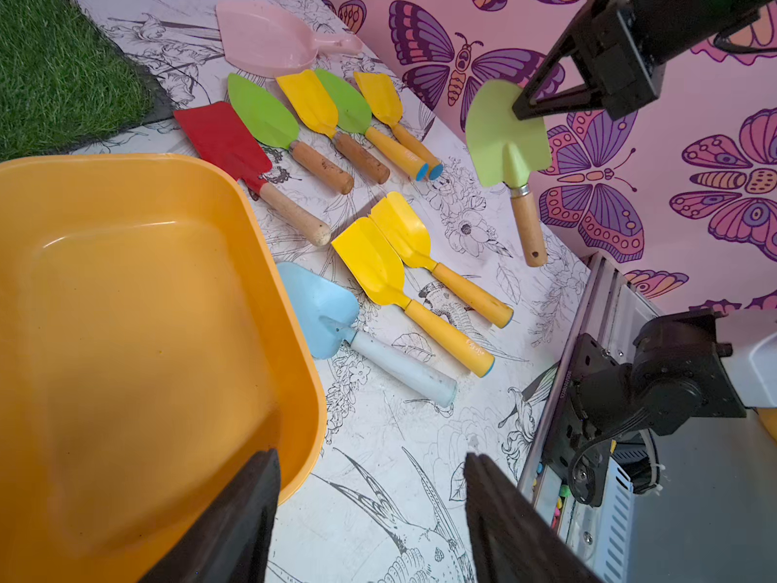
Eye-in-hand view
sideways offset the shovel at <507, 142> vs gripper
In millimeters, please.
Around 131 millimeters right.
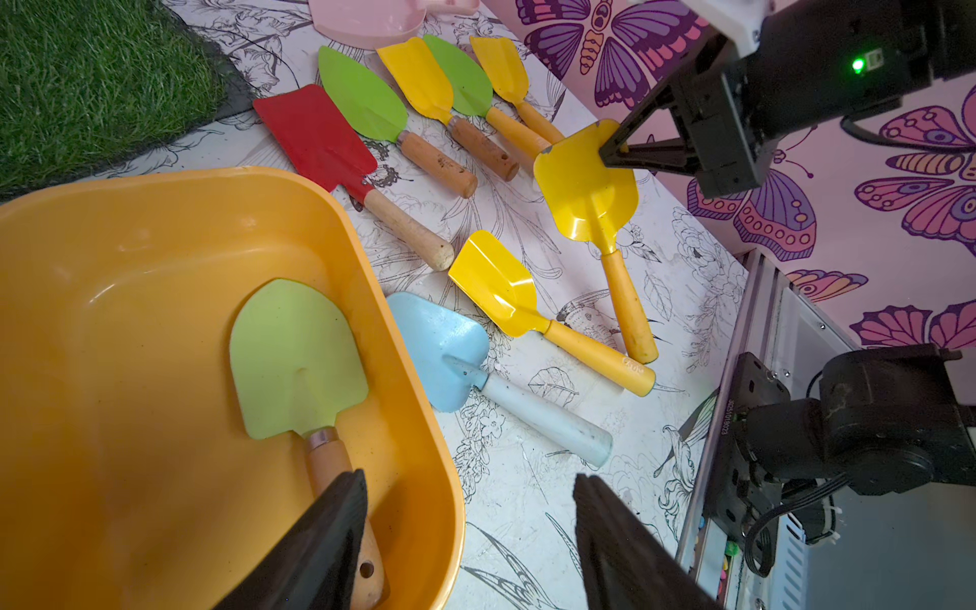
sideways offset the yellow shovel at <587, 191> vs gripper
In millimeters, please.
Around 92 millimeters right.
